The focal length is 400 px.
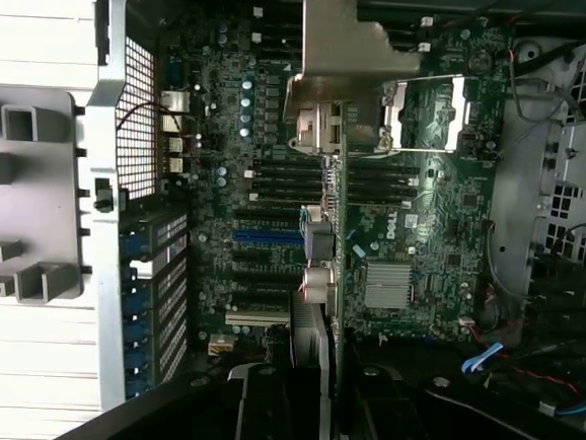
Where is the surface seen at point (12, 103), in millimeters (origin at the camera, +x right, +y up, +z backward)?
(-270, 112, -377)

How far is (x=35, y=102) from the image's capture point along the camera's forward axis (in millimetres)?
377

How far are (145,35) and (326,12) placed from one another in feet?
0.834

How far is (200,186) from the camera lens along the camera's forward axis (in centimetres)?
37.5

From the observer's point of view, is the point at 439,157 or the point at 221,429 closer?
the point at 221,429

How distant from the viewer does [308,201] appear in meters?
0.375

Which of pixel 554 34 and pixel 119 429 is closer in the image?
pixel 119 429

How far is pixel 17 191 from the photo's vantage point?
15.30 inches

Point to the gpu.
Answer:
[336, 242]

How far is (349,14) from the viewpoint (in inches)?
3.43

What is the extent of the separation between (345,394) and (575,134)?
0.286 m

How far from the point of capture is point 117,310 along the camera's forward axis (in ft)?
0.776

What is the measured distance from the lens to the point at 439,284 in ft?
1.287

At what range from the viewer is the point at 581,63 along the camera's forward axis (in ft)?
1.164

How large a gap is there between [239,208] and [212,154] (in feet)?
0.183

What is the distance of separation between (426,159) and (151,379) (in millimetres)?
298

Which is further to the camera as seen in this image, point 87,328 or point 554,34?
point 87,328

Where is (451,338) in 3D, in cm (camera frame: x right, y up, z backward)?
(16.1, -12.0, -40.2)
